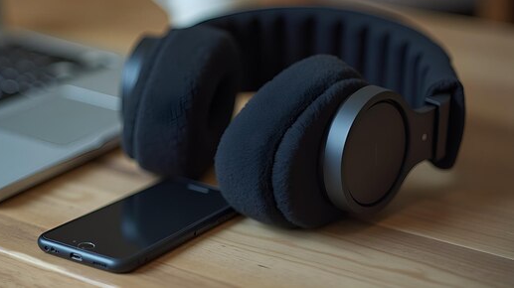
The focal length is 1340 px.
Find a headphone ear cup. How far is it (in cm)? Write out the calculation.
Position in the image: (285, 145)
Opposite edges: (256, 218), (321, 56)
Span in pixels = sqrt((321 - 256)^2 + (218 - 56)^2) = 175 px
Real span ≈ 10.0 cm
Distance from the camera = focal length * real span / span in pixels = 1340 * 10.0 / 175 = 76.6 cm
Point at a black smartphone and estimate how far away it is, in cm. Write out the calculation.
Position in the image: (138, 226)
Opposite edges: (41, 248), (224, 199)
Span in pixels = sqrt((224 - 41)^2 + (248 - 199)^2) = 189 px
Real span ≈ 11.1 cm
Distance from the camera = focal length * real span / span in pixels = 1340 * 11.1 / 189 = 78.7 cm
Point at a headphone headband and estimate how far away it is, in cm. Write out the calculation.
Position in the image: (353, 47)
Opposite edges: (182, 29), (460, 86)
Span in pixels = sqrt((460 - 182)^2 + (86 - 29)^2) = 284 px
Real span ≈ 19.6 cm
Distance from the camera = focal length * real span / span in pixels = 1340 * 19.6 / 284 = 92.5 cm
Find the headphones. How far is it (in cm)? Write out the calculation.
Position in the image: (295, 111)
Opposite edges: (122, 105), (462, 114)
Span in pixels = sqrt((462 - 122)^2 + (114 - 105)^2) = 340 px
Real span ≈ 20.6 cm
Distance from the camera = focal length * real span / span in pixels = 1340 * 20.6 / 340 = 81.2 cm
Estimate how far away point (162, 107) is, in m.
0.813
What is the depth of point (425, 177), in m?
0.867
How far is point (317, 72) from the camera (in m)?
0.769
